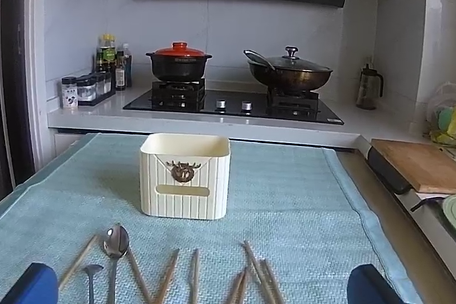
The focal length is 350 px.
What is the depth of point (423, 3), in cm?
93.0
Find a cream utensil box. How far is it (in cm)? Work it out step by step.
Pixel: (182, 169)
Endpoints: (140, 174), (228, 178)
Span in pixels = sqrt((228 - 140)**2 + (178 - 174)**2) = 88 px
Actual span ~ 15.7 cm
Distance from the camera = focal length * actual span / span in pixels = 350 * 15.7 / 88 = 62.4 cm
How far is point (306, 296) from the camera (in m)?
0.455
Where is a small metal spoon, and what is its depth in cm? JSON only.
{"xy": [90, 269], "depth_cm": 48.1}
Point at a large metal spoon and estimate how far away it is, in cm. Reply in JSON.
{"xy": [115, 244], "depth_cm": 53.8}
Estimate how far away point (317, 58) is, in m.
1.498
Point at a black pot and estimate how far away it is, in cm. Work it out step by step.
Pixel: (179, 63)
Endpoints: (151, 62), (206, 62)
Span in pixels = 206 - 151 = 55 px
Actual span ~ 20.4 cm
Distance from the camera = focal length * actual span / span in pixels = 350 * 20.4 / 55 = 129.8 cm
